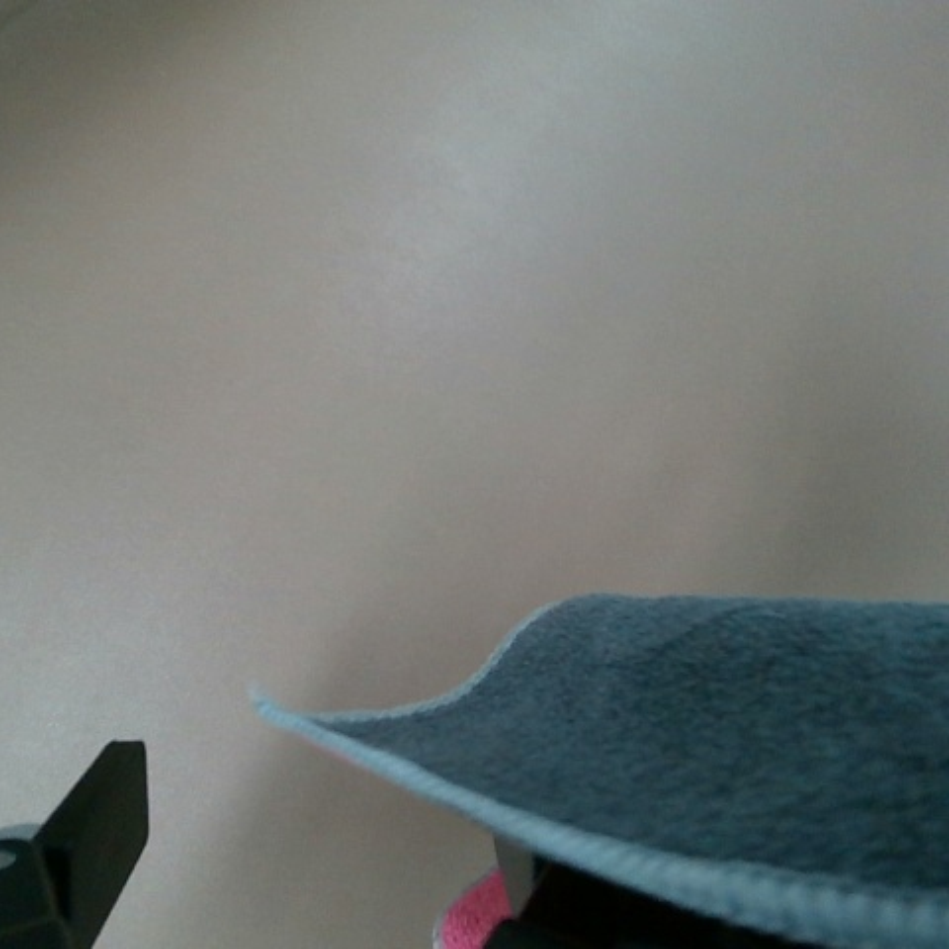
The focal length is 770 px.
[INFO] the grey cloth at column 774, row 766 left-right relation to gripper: Right.
